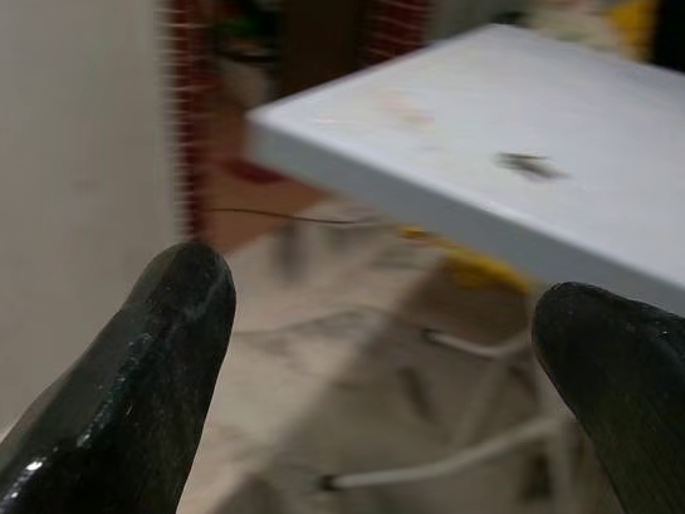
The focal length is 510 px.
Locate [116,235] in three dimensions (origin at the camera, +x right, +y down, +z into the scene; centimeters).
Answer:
(-39.6, -3.7, 90.6)

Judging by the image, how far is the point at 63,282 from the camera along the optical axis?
2.831 feet

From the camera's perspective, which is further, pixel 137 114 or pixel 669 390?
pixel 137 114

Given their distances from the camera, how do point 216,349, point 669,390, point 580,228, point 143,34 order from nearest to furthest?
1. point 669,390
2. point 216,349
3. point 580,228
4. point 143,34

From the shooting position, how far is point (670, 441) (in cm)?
6.6

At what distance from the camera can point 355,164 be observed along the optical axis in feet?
1.396

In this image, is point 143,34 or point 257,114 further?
point 143,34

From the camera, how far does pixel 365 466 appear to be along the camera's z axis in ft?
3.156

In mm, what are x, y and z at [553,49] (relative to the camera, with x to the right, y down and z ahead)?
(376, -370, 898)

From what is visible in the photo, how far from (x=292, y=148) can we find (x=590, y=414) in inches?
15.56

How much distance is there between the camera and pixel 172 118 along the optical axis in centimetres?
88.7

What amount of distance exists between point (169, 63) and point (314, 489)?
2.552ft

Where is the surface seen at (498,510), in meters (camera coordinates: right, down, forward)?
(0.282, 0.461, 0.911)

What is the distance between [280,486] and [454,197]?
72.6 centimetres

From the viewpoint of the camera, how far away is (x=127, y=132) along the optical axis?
0.861m

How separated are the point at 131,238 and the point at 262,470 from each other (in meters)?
0.487

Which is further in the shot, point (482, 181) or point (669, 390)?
point (482, 181)

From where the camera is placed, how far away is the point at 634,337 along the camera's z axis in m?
0.074

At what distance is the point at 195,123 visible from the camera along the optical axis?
91.5cm

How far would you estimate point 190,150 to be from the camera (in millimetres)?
930

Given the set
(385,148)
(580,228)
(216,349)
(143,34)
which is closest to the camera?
(216,349)

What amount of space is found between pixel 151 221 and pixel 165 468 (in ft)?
3.103
